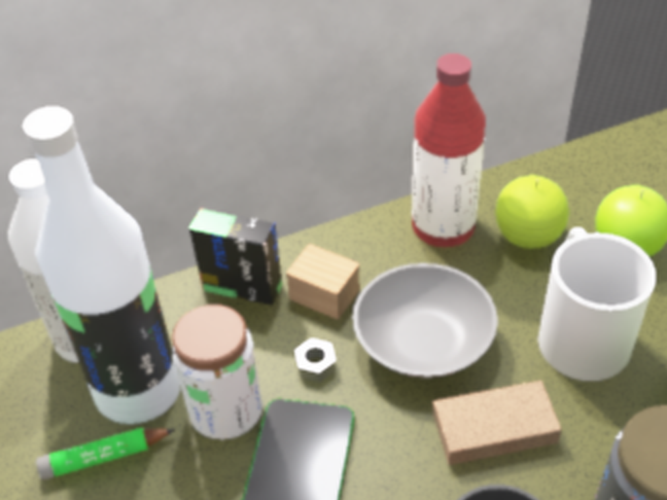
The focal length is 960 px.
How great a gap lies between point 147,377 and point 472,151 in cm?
35.2

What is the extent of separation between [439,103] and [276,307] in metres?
0.246

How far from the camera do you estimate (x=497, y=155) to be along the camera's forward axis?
1.579 m

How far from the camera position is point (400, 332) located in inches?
35.15

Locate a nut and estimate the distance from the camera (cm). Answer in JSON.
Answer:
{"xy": [316, 352], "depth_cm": 87.7}

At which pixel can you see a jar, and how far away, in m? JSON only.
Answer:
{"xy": [217, 371], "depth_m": 0.757}

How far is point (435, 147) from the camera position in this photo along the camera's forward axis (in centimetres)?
87.8

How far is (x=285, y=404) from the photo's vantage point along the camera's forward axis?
839 millimetres

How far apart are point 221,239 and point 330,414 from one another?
0.186 meters

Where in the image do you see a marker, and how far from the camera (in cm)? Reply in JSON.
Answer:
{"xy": [99, 451], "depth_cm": 80.4}

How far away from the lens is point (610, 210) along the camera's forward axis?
36.11 inches

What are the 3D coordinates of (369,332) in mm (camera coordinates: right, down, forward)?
(33, 75, 878)

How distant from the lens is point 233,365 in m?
0.761

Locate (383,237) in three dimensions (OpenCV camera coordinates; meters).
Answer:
(0.052, -0.012, 0.982)

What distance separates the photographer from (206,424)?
80.8 centimetres

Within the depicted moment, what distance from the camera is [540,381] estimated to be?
827 millimetres
